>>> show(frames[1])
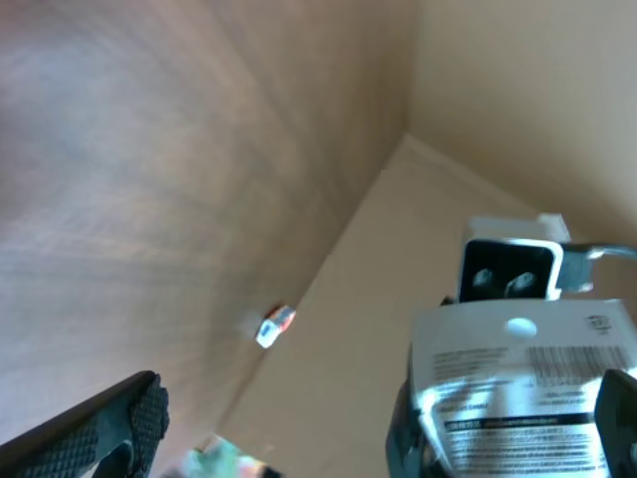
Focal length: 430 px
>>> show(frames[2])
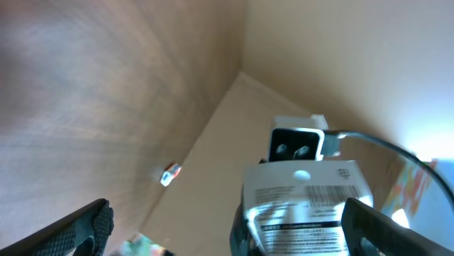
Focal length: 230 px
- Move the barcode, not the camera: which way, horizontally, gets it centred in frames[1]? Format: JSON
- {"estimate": "left"}
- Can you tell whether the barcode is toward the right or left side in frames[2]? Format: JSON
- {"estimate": "right"}
